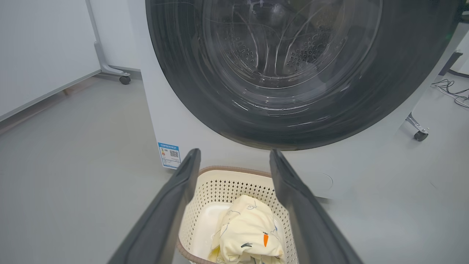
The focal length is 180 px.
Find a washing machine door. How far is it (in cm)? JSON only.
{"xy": [176, 73], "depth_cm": 34.6}
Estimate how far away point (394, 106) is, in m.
0.294
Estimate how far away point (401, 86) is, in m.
0.277
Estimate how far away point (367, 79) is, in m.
0.295
